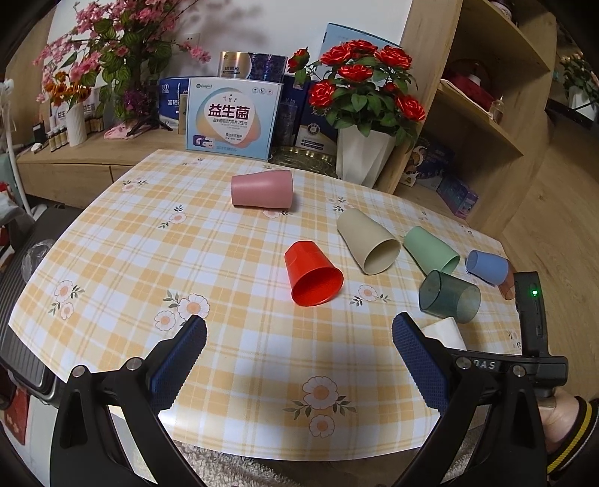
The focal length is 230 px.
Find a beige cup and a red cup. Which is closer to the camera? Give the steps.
Beige cup: pixel (379, 254), depth ≈ 37.0 cm
Red cup: pixel (315, 280), depth ≈ 30.6 cm
Compare the depths: 30.6 < 37.0
Closer: red cup
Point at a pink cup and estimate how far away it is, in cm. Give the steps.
Location: (269, 188)
Edge pixels: (231, 189), (292, 189)
Apparent size = 292 − 231 = 61 px
Physical size ≈ 10.5 cm
Distance from the camera = focal length × physical size / apparent size = 230 × 10.5 / 61 = 39.6 cm
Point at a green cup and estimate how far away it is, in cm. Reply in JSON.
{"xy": [431, 252], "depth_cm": 35.8}
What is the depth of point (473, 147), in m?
0.682
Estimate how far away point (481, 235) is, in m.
0.628
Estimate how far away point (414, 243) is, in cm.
39.4
